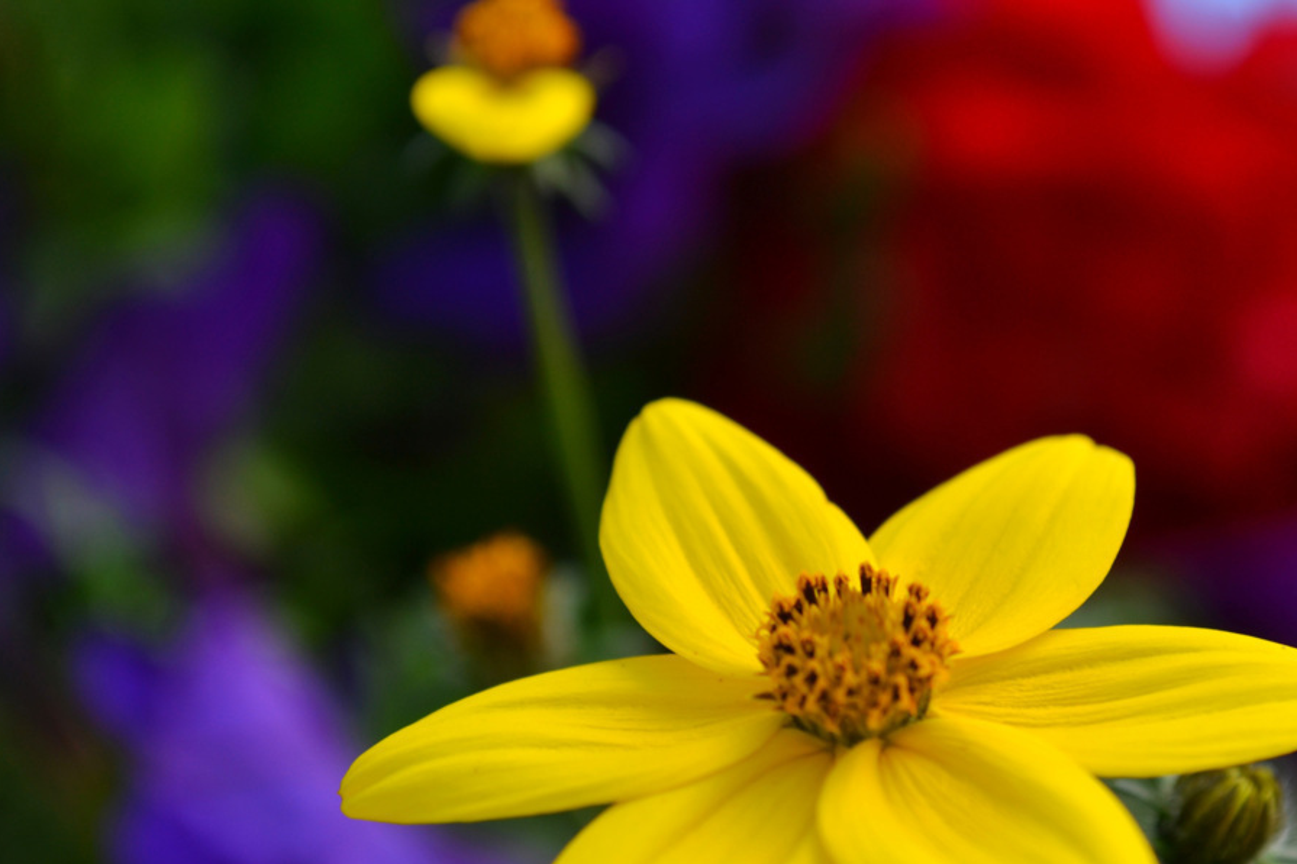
How far off is the blue blurred flower located at (278, 813) from the yellow petal located at (1162, 696)?
Answer:
7.0cm
